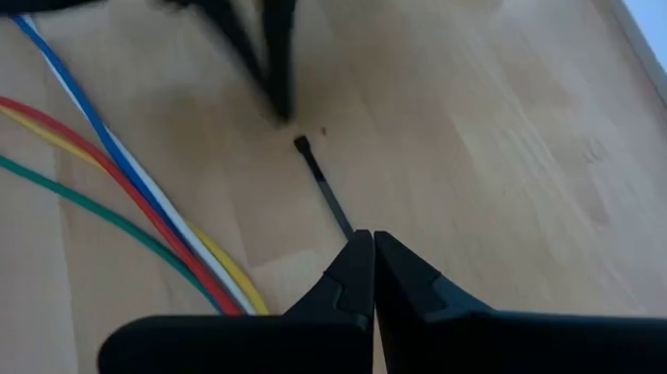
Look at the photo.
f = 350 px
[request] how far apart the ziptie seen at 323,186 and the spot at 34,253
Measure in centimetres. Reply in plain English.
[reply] That's roughly 15.5 centimeters.
